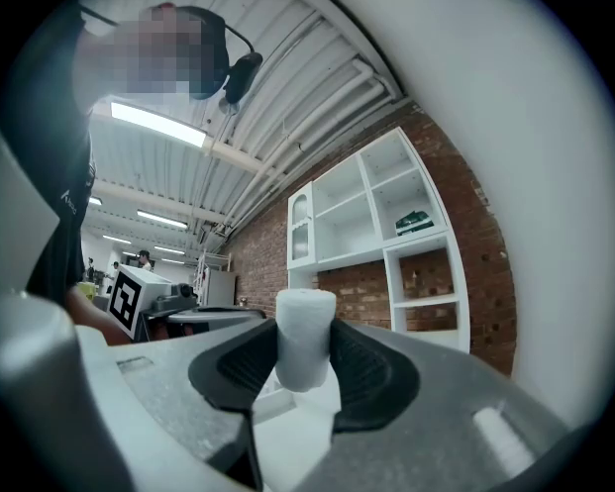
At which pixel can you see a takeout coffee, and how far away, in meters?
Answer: I'd need a view that shows the takeout coffee, and this one doesn't.
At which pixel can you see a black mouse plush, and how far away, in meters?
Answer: I don't see the black mouse plush anywhere in the frame.
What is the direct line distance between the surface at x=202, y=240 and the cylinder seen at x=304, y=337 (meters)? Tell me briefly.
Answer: ~5.62 meters
